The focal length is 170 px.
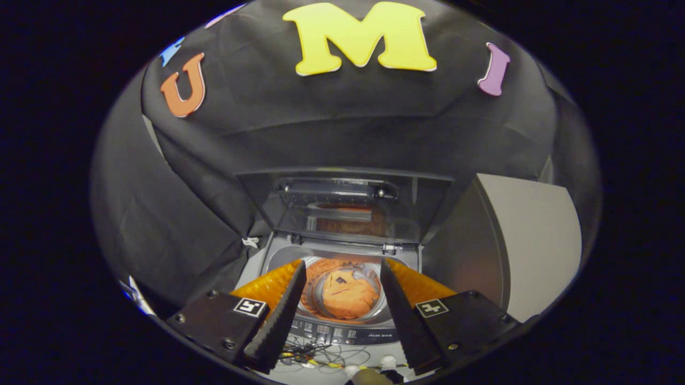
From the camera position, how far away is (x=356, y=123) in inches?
18.36

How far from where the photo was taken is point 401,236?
31.0 centimetres

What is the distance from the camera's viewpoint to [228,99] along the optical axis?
1.202 feet

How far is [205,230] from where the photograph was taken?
0.71 meters

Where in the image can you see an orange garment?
(348, 294)

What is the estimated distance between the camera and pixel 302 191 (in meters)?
0.25

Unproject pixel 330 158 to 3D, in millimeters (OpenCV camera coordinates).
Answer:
(-55, -141, 569)

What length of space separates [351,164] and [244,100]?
1.472 ft

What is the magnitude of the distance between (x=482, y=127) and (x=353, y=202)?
577mm

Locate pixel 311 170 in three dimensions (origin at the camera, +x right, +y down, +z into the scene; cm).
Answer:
(-4.9, -3.7, 23.0)

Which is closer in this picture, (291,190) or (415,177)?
(415,177)

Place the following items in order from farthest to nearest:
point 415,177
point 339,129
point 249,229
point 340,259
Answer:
point 249,229
point 339,129
point 340,259
point 415,177

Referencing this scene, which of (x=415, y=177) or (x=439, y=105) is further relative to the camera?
(x=439, y=105)

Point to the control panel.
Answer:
(343,334)

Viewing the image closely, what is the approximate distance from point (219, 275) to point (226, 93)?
1.25 m

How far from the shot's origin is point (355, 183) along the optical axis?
0.770 feet

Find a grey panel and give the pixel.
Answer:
(530, 245)

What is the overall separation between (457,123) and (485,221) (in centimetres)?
43.5

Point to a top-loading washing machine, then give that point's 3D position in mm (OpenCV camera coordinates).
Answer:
[278,254], at (-163, 162, 362)

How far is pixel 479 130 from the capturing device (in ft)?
1.42

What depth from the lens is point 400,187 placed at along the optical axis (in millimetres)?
230
